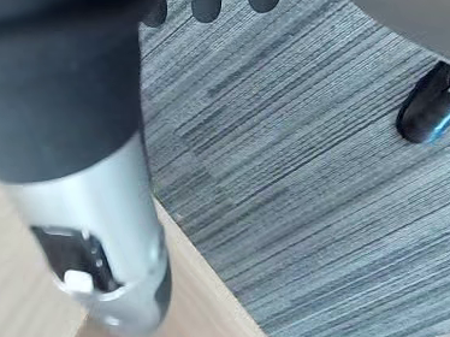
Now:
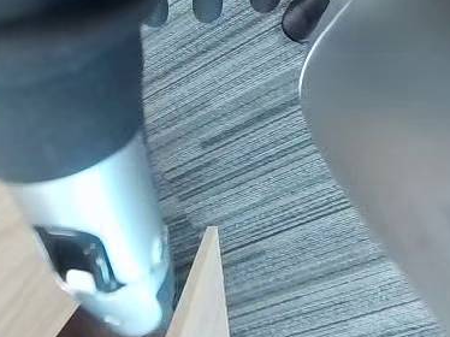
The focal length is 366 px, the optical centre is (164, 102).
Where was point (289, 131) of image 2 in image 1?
[295, 62]
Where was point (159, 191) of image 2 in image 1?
[174, 149]
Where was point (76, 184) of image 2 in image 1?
on the gripper
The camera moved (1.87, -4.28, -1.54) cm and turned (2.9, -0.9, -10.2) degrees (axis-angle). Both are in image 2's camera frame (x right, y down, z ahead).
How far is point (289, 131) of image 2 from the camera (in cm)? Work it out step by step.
In image 1: (295, 62)
Lens distortion: small
Corrected for the turn = (295, 62) rotated by (-2.9, 0.9, 10.2) degrees = (305, 105)
Disparity in y = 105 - 131 = -26 px
Pixels from centre = 105 - 102 = 3 px
Depth = (focal length · move down - pixels from centre · move ahead) / disparity = (366 · (-4.28) - 3 · (-1.54)) / (-26) = (-1566.48 - (-4.62)) / (-26) = -1561.86 / (-26) = 60.1 cm
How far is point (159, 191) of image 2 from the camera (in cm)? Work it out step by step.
In image 1: (174, 149)
Lens distortion: small
Corrected for the turn = (174, 149) rotated by (-2.9, 0.9, 10.2) degrees = (170, 169)
Disparity in y = 169 - 191 = -22 px
Pixels from centre = 169 - 102 = 67 px
Depth = (focal length · move down - pixels from centre · move ahead) / disparity = (366 · (-4.28) - 67 · (-1.54)) / (-22) = (-1566.48 - (-103.18)) / (-22) = -1463.3 / (-22) = 66.5 cm
